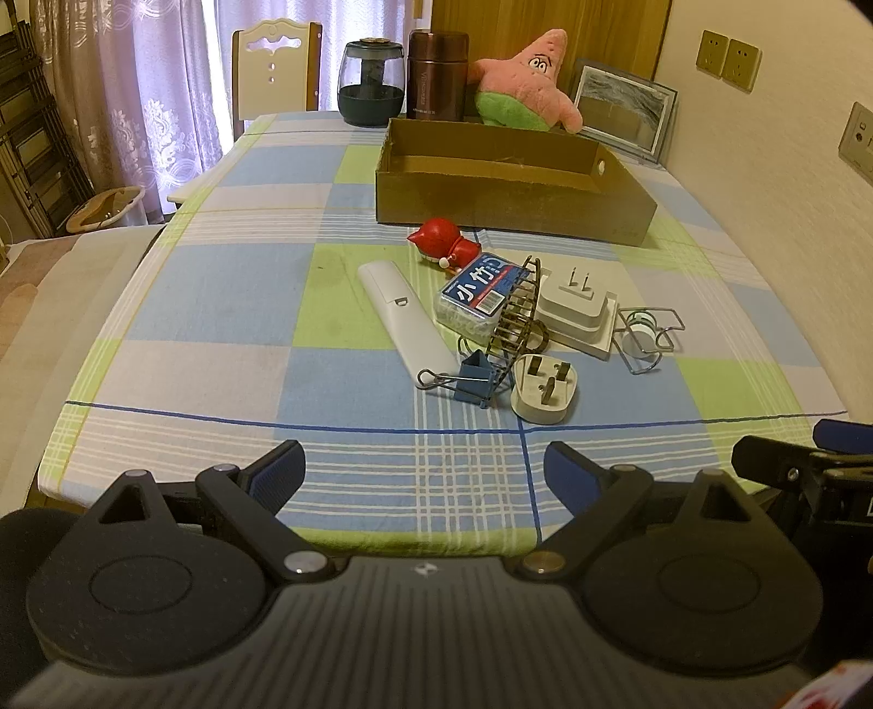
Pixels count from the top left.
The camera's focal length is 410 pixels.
Q1. What should the robot do to move the white remote at 416,338 to where the blue label at 480,289 is? Give the distances along the camera's left/right, up/down and forward/back. I need it in centimeters.
A1. right: 5.3 cm / up: 4.1 cm / forward: 1.5 cm

Q2. Is the width of the white remote greater than 2 cm? Reply YES or NO.
A2. YES

